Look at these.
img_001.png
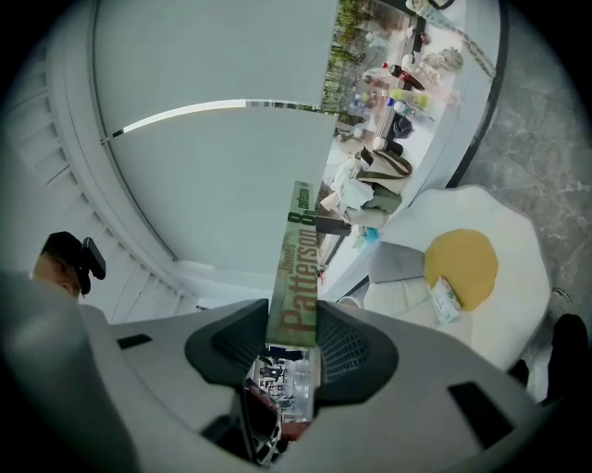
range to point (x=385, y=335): 5.3 cm
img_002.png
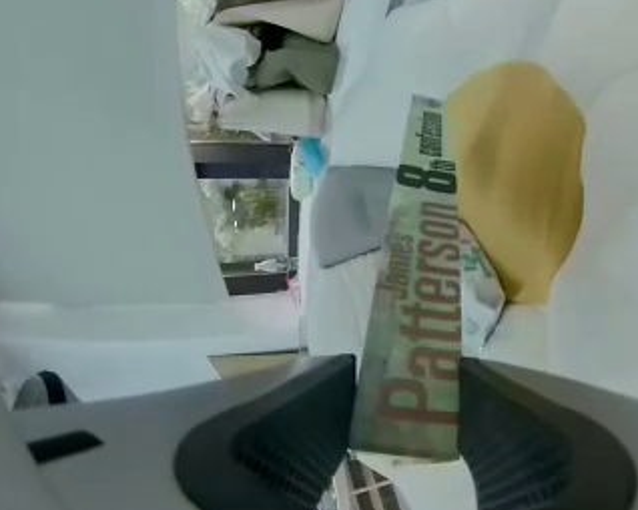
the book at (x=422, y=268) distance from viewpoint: 12.0 cm
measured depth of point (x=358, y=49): 51.5 cm
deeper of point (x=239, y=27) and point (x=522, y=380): Point (x=239, y=27)
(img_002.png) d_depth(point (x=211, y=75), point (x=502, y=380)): 58.1 cm
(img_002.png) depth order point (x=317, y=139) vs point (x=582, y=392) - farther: Point (x=317, y=139)
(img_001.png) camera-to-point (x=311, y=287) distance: 11.2 cm
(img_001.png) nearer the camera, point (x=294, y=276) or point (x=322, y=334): Point (x=322, y=334)
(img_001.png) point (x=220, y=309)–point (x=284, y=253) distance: 7.0 cm
